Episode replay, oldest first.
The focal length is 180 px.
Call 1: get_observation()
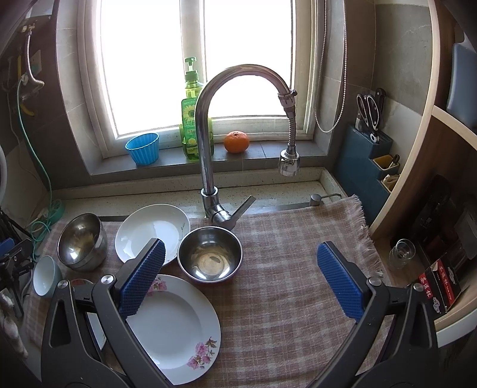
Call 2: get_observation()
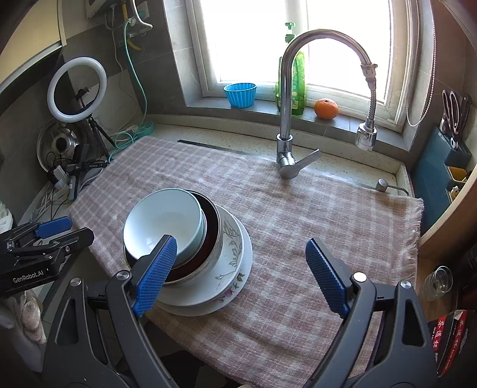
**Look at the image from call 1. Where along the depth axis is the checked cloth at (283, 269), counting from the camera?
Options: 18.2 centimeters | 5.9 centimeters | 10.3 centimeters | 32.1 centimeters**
32.1 centimeters

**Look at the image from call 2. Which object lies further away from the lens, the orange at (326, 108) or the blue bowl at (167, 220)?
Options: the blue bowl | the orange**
the orange

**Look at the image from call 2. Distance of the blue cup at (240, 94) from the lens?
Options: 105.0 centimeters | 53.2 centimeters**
53.2 centimeters

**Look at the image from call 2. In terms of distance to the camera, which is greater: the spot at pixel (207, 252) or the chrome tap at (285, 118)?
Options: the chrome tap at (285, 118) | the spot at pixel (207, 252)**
the chrome tap at (285, 118)

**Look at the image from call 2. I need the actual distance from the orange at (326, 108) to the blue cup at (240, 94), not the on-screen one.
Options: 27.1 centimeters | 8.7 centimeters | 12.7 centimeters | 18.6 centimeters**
27.1 centimeters

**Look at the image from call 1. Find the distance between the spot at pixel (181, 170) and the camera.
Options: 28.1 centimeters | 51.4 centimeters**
51.4 centimeters

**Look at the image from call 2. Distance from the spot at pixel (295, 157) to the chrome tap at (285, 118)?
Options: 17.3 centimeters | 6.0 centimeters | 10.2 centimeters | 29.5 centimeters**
17.3 centimeters

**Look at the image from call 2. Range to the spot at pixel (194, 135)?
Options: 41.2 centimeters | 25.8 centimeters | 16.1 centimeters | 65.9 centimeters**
65.9 centimeters

